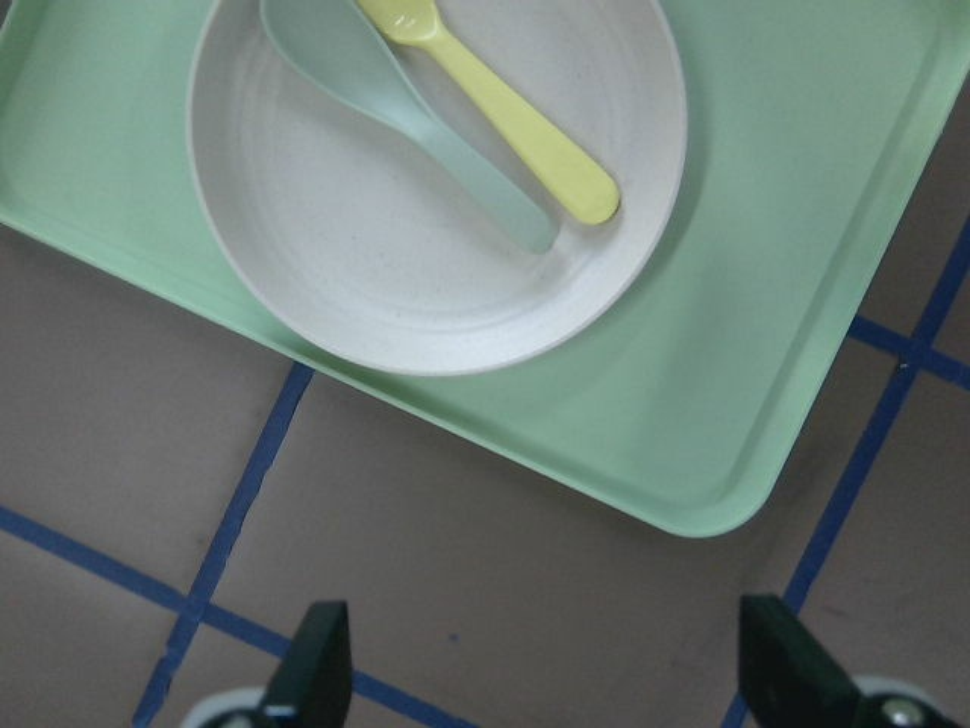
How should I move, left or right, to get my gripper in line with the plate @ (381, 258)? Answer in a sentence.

To center on the plate @ (381, 258), the arm must translate left.

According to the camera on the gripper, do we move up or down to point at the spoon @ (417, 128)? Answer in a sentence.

In the camera picture, the vertical way to aim at the spoon @ (417, 128) is up.

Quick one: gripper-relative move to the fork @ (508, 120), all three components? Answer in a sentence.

Seen from the gripper's frame, the fingertips reach the fork @ (508, 120) by moving 0.2in left, 5.8in up and 6.0in forward.

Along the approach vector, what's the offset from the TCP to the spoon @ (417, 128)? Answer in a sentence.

Along the tool axis, the spoon @ (417, 128) sits beyond the tool tip by 6.3in.

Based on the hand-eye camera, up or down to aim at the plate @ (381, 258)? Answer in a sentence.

Per the wrist feed, pointing the jaws at the plate @ (381, 258) needs a move up.

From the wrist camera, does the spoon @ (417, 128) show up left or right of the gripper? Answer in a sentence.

With respect to the fingers, the spoon @ (417, 128) is located on the left.

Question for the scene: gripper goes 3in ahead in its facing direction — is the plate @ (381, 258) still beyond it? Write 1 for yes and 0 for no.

1

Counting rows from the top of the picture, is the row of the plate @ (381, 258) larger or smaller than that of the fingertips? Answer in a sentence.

The row number is smaller for the plate @ (381, 258).

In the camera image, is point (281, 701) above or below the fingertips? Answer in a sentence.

Point (281, 701) appears below the fingertips in the camera image.

